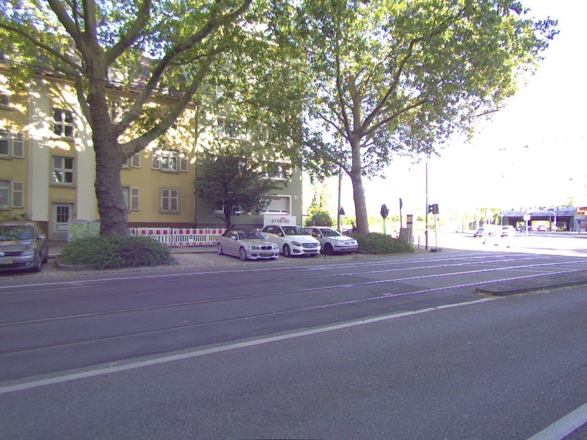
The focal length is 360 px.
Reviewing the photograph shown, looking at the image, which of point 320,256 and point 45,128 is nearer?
point 320,256

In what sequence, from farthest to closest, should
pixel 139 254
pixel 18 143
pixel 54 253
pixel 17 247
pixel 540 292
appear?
pixel 18 143 > pixel 54 253 > pixel 139 254 > pixel 17 247 > pixel 540 292

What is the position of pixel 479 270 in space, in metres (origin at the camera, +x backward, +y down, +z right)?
(-11.33, 1.50, 5.76)

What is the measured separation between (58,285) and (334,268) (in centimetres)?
756

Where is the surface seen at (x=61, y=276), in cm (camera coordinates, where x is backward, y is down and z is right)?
(-959, 146, -625)

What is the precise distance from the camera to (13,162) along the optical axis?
2154cm

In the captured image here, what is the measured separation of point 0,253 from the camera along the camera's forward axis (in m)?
10.5

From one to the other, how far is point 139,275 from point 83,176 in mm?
17448

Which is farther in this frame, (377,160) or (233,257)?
(377,160)

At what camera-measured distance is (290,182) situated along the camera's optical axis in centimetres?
3232

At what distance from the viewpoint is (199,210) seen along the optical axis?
27645 mm

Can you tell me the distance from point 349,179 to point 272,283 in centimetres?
1578

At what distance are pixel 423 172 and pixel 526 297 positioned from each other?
18.2 metres

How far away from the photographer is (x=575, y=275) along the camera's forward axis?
961cm

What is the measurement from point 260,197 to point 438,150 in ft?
47.3

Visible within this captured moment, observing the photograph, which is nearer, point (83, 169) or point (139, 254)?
point (139, 254)

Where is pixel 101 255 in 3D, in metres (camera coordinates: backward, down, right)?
(-12.41, 1.19, -6.70)

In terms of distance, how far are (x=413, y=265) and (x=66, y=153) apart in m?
22.2

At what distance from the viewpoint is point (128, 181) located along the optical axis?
25198mm

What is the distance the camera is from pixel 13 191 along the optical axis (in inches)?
845

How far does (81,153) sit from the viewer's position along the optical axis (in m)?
23.4

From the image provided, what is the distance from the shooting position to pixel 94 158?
45.3ft

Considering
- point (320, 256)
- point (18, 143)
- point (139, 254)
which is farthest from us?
point (18, 143)
